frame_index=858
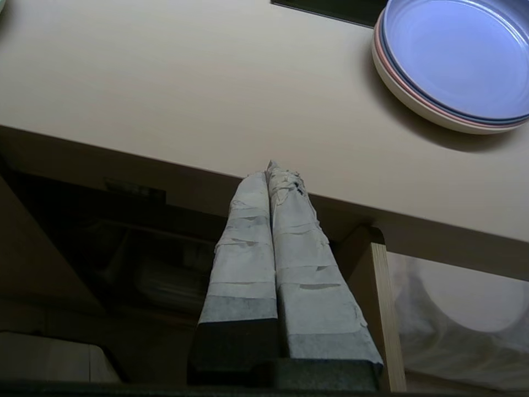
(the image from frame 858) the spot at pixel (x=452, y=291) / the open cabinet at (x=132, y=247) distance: 73.3 cm.
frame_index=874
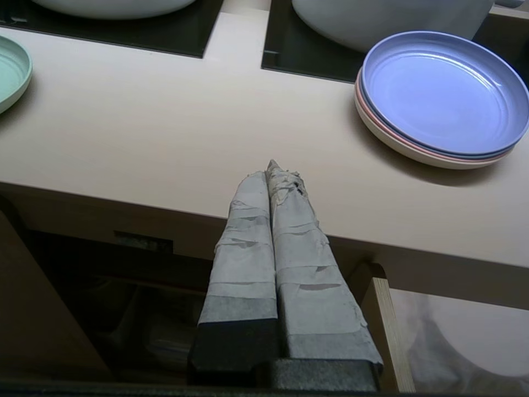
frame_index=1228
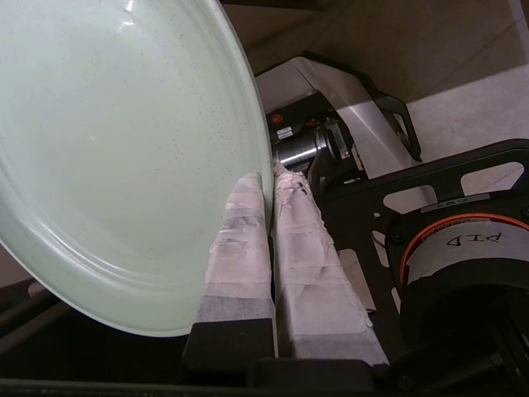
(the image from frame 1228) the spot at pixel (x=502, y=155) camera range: 24.9 cm.
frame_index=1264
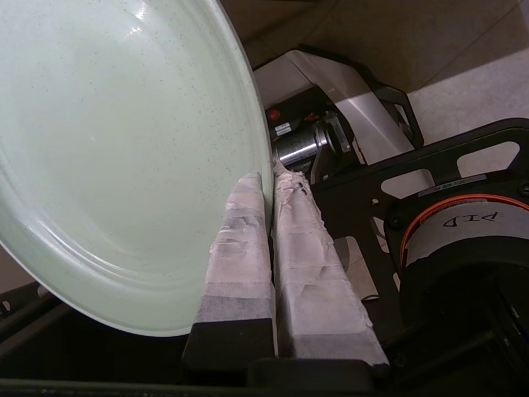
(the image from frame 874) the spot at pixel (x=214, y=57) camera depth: 49.3 cm.
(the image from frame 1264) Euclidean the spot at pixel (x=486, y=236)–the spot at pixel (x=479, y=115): 93.0 cm.
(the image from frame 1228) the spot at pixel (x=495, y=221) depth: 23.4 cm.
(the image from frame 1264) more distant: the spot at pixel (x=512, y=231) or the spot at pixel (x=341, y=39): The spot at pixel (x=341, y=39).
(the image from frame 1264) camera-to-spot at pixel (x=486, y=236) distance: 20.6 cm.
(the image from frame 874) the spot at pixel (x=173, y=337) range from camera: 84.5 cm.
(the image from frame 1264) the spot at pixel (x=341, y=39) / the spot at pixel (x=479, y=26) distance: 32.0 cm.
